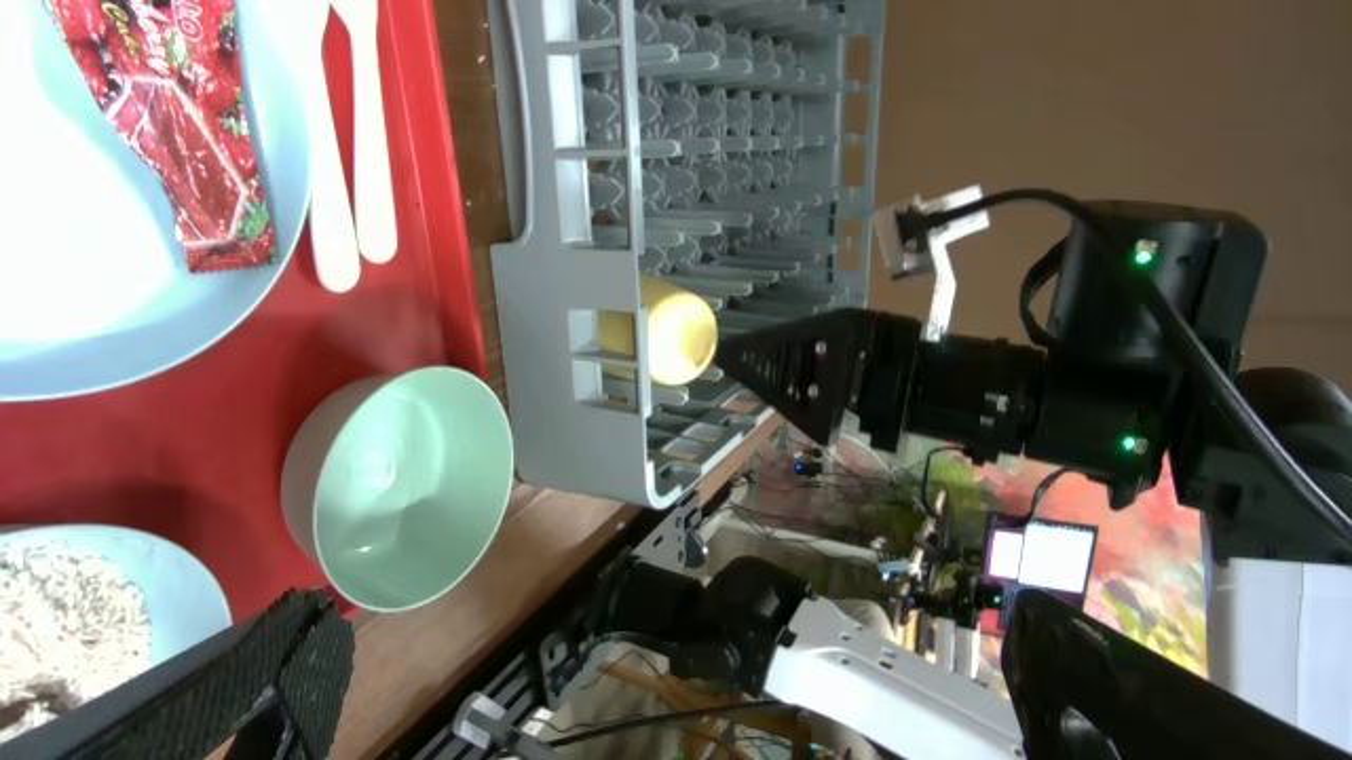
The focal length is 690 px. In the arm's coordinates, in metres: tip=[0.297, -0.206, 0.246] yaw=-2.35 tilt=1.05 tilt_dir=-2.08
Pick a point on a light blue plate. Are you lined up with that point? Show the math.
Light blue plate: at (110, 315)
Spot straight below the gripper: (30, 396)
Gap right in the image ≈ 0.031 m
Gap up in the image ≈ 0.022 m
Image right, in the arm's axes = (cos(yaw), sin(yaw)) = (cos(-2.35), sin(-2.35)) = (-0.703, -0.711)
Image up, in the arm's axes = (-sin(yaw), cos(yaw)) = (0.711, -0.703)
Move = gap right × image right + gap up × image up = 0.031 × (-0.703, -0.711) + 0.022 × (0.711, -0.703) = (-0.006, -0.038) m
New position = tip + move = (0.297, -0.206) + (-0.006, -0.038) = (0.291, -0.244) m
Distance to move = √((-0.006)² + (-0.038)²) = 0.038 m
Lined up (within 0.02 m)? 0.038 ≥ 0.02, so no
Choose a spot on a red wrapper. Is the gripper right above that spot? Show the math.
Red wrapper: at (153, 45)
Spot straight below the gripper: (30, 396)
Gap right in the image ≈ 0.052 m
Gap up in the image ≈ 0.114 m
Image right, in the arm's axes = (cos(yaw), sin(yaw)) = (cos(-2.35), sin(-2.35)) = (-0.703, -0.711)
Image up, in the arm's axes = (-sin(yaw), cos(yaw)) = (0.711, -0.703)
Move = gap right × image right + gap up × image up = 0.052 × (-0.703, -0.711) + 0.114 × (0.711, -0.703) = (0.044, -0.117) m
New position = tip + move = (0.297, -0.206) + (0.044, -0.117) = (0.341, -0.323) m
Distance to move = √(0.044² + (-0.117)²) = 0.125 m
Lined up (within 0.02 m)? 0.125 ≥ 0.02, so no
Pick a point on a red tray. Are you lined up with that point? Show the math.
Red tray: at (153, 454)
Spot straight below the gripper: (30, 396)
Gap right in the image ≈ 0.038 m
Gap up in the image ≈ -0.034 m
Image right, in the arm's axes = (cos(yaw), sin(yaw)) = (cos(-2.35), sin(-2.35)) = (-0.703, -0.711)
Image up, in the arm's axes = (-sin(yaw), cos(yaw)) = (0.711, -0.703)
Move = gap right × image right + gap up × image up = 0.038 × (-0.703, -0.711) + (-0.034) × (0.711, -0.703) = (-0.051, -0.003) m
New position = tip + move = (0.297, -0.206) + (-0.051, -0.003) = (0.246, -0.209) m
Distance to move = √((-0.051)² + (-0.003)²) = 0.051 m
Lined up (within 0.02 m)? 0.051 ≥ 0.02, so no
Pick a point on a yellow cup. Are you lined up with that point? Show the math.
Yellow cup: at (683, 326)
Spot straight below the gripper: (30, 396)
Gap right in the image ≈ 0.281 m
Gap up in the image ≈ -0.004 m
Image right, in the arm's axes = (cos(yaw), sin(yaw)) = (cos(-2.35), sin(-2.35)) = (-0.703, -0.711)
Image up, in the arm's axes = (-sin(yaw), cos(yaw)) = (0.711, -0.703)
Move = gap right × image right + gap up × image up = 0.281 × (-0.703, -0.711) + (-0.004) × (0.711, -0.703) = (-0.200, -0.197) m
New position = tip + move = (0.297, -0.206) + (-0.200, -0.197) = (0.097, -0.403) m
Distance to move = √((-0.200)² + (-0.197)²) = 0.281 m
Lined up (within 0.02 m)? 0.281 ≥ 0.02, so no
